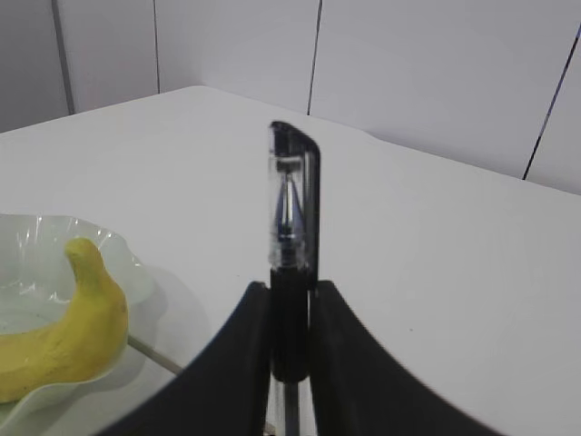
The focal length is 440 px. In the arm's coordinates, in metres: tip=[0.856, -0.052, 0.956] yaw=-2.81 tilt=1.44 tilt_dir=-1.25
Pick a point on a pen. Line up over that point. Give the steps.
Pen: pixel (291, 272)
Going straight down, the gripper lands at: (287, 294)
Gap right in the image ≈ 0.000 m
Gap up in the image ≈ -0.004 m
Image right, in the arm's axes = (cos(yaw), sin(yaw)) = (cos(-2.81), sin(-2.81)) = (-0.946, -0.326)
Image up, in the arm's axes = (-sin(yaw), cos(yaw)) = (0.326, -0.946)
Move = gap right × image right + gap up × image up = 0.000 × (-0.946, -0.326) + (-0.004) × (0.326, -0.946) = (-0.001, 0.004) m
Goal = tip + move = (0.856, -0.052) + (-0.001, 0.004) = (0.855, -0.048) m
Distance to move = √((-0.001)² + 0.004²) = 0.004 m
Lined up already (within 0.02 m)? 0.004 < 0.02, so yes
